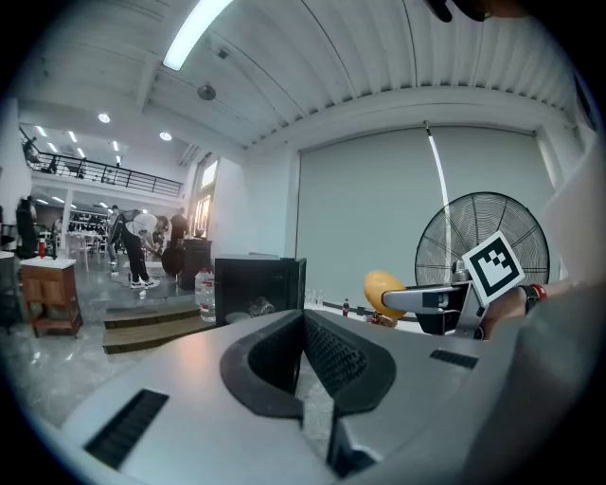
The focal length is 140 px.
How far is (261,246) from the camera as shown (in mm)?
2138

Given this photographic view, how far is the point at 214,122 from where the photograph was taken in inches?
68.22

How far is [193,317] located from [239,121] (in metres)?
3.046

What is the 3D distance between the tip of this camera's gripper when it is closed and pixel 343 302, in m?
1.822

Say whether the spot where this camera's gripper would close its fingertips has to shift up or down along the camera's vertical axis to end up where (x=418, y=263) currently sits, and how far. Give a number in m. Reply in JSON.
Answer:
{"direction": "down", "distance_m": 0.125}

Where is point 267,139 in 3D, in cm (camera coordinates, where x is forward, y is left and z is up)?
(222.7, 64.7, 181.6)

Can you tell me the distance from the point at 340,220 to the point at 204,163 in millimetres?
5812

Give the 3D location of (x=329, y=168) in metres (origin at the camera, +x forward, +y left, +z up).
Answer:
(1.930, -0.368, 1.051)

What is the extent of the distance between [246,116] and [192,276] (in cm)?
279.9

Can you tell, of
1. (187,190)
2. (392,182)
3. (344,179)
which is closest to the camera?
(392,182)

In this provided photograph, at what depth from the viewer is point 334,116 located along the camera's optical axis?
1588 millimetres

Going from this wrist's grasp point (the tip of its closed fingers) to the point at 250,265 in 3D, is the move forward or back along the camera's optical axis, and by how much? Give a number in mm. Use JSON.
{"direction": "forward", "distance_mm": 600}

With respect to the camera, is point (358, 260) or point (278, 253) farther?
point (278, 253)

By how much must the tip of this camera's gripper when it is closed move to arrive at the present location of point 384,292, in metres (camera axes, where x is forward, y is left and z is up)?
(0.083, -0.115, -0.025)

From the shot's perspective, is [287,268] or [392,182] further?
[392,182]

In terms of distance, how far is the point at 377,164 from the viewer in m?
1.580

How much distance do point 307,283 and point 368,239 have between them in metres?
1.019

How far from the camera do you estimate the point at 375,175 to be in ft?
5.208

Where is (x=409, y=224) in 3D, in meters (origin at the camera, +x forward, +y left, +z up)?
(1.366, -1.166, 0.172)

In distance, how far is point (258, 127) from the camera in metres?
2.005

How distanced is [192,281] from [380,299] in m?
2.897

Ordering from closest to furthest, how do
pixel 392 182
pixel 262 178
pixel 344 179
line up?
pixel 392 182 → pixel 344 179 → pixel 262 178

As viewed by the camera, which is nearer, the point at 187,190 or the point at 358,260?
the point at 358,260

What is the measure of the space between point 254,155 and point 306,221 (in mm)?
1736

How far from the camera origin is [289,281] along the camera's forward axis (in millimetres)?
774

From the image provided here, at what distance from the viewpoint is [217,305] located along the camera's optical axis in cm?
60.8

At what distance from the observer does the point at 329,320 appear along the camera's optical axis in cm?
9.4
